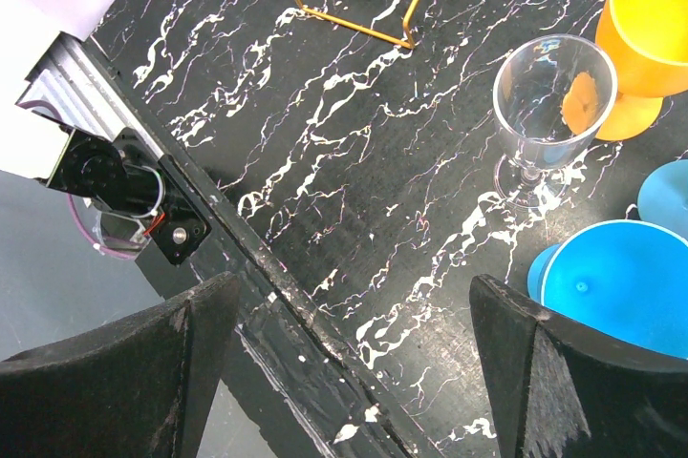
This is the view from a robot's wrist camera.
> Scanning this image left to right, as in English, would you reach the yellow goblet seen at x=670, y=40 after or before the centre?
After.
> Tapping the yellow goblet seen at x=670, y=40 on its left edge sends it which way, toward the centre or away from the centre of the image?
Away from the centre.
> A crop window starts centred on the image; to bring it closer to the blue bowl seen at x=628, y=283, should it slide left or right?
Right.
